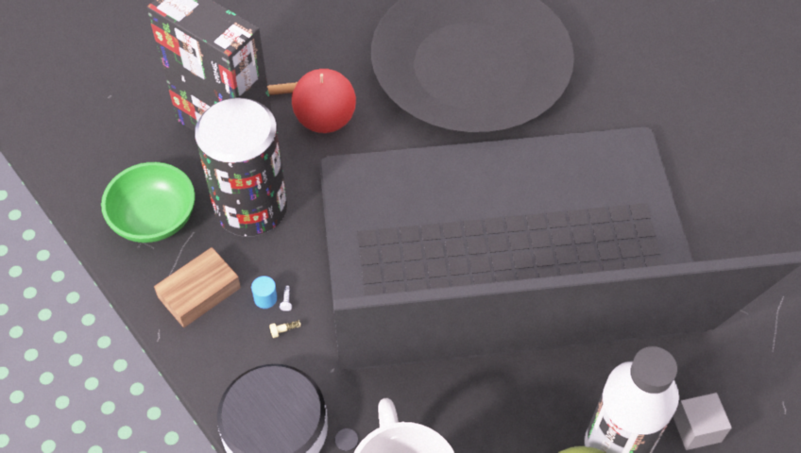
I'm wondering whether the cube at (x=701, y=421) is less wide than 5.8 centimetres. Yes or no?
Yes
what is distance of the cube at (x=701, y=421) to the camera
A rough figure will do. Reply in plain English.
The distance between the camera and the cube at (x=701, y=421) comes out to 84 centimetres.
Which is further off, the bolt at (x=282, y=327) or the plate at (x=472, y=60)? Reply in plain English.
Ranking the bolt at (x=282, y=327) and the plate at (x=472, y=60) by depth, the farther comes out as the plate.
